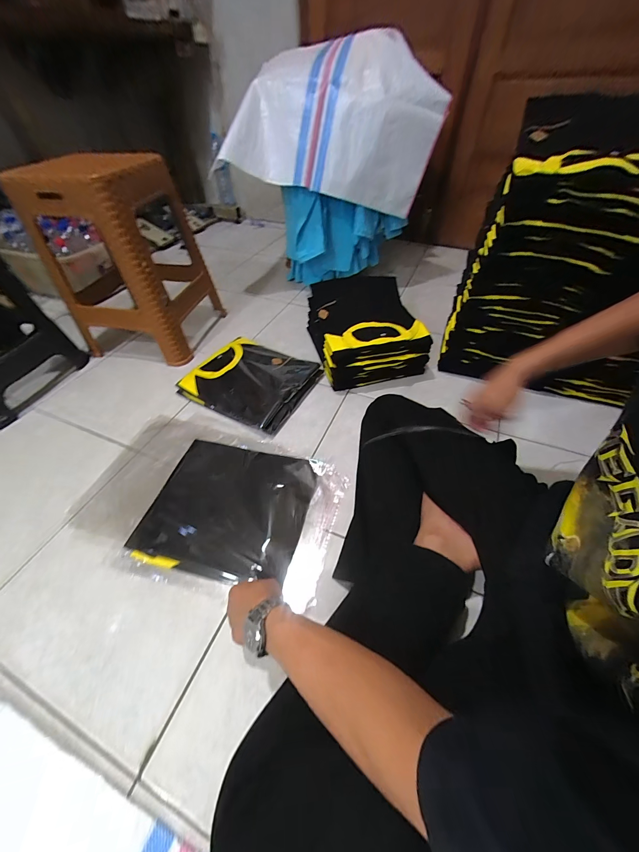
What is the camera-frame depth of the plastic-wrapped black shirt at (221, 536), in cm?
61.6
